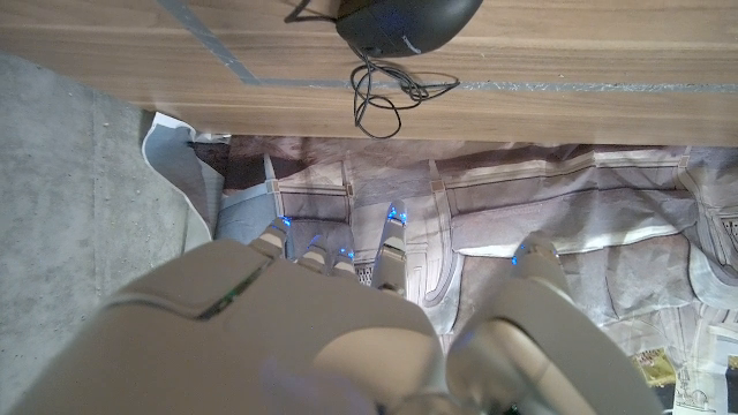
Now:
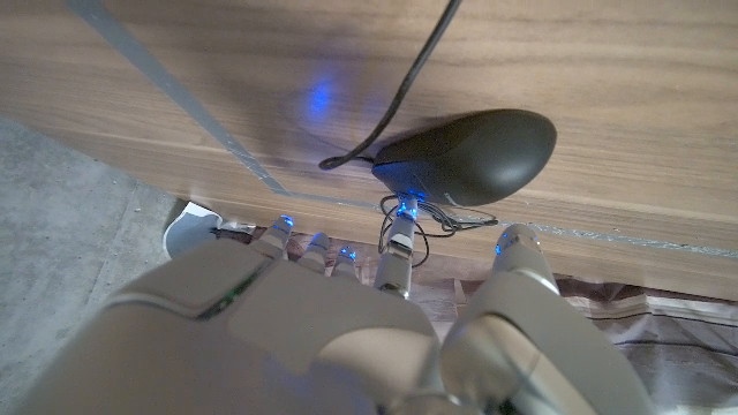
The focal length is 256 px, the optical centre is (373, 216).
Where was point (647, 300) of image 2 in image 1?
[594, 155]
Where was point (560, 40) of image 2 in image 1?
out of view
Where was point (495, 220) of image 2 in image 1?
[457, 82]
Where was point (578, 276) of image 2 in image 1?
[538, 141]
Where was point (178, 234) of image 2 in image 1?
[155, 148]
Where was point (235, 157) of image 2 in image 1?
[196, 38]
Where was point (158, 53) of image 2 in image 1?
out of view
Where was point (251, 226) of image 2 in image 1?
[227, 135]
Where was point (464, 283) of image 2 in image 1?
[438, 162]
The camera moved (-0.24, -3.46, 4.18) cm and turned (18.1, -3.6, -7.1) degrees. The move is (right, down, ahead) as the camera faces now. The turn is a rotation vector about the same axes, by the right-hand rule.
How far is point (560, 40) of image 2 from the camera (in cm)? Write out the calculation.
Match in image 1: out of view, so can't triangulate
Estimated depth ~ 8.9 cm
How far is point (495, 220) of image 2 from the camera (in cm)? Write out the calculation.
Match in image 1: (457, 82)
Lens distortion: small, but non-square pixels can throw off triangulation
Estimated depth ~ 27.0 cm
